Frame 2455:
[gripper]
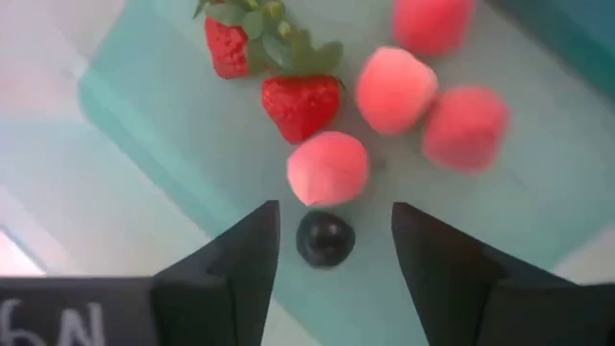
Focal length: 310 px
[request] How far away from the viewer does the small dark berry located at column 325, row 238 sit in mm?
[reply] Approximately 136 mm.
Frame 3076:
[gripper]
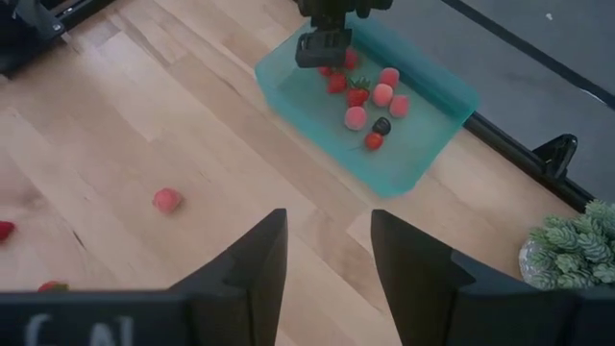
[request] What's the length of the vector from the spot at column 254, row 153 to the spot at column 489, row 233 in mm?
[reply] Best guess: 340 mm.
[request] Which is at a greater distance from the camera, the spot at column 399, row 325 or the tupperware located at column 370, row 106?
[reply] the tupperware located at column 370, row 106
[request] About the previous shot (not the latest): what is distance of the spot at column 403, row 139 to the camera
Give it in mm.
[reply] Around 143 mm.
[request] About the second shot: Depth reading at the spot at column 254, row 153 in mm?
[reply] 444 mm.
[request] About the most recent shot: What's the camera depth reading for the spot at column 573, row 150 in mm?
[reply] Approximately 428 mm.
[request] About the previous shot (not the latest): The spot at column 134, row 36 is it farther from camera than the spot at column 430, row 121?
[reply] yes
